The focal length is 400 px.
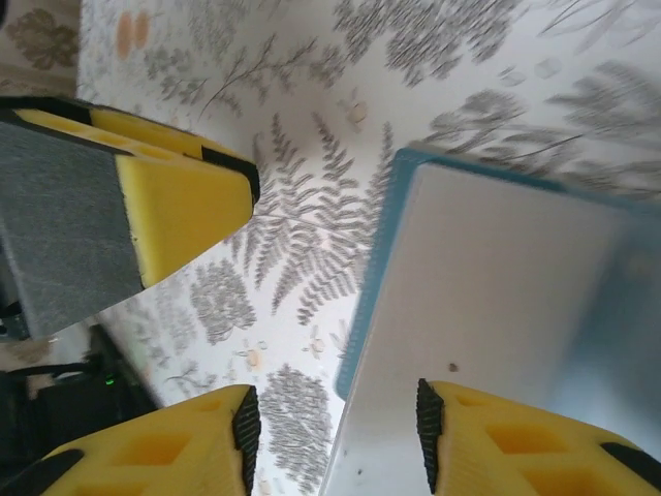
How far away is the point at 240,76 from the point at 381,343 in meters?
0.164

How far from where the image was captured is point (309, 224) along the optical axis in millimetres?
190

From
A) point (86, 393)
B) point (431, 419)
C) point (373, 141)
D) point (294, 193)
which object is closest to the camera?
point (431, 419)

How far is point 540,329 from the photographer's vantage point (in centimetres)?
11.9

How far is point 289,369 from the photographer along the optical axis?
0.670 ft

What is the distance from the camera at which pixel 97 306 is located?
108 mm

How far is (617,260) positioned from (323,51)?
0.463 feet

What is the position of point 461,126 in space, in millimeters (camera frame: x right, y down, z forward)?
(43, -40, 134)

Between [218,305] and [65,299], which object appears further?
[218,305]

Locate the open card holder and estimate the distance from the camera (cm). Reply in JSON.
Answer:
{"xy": [496, 270], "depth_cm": 12.8}

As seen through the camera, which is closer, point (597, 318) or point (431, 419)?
point (431, 419)

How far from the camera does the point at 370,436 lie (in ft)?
0.551

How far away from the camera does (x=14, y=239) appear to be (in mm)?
98

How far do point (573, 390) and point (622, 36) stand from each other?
95 millimetres

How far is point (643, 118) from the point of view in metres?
0.100

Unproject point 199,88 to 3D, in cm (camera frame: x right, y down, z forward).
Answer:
(-8.6, -10.2, 25.8)

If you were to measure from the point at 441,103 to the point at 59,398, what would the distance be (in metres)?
0.361

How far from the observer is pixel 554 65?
0.114 metres
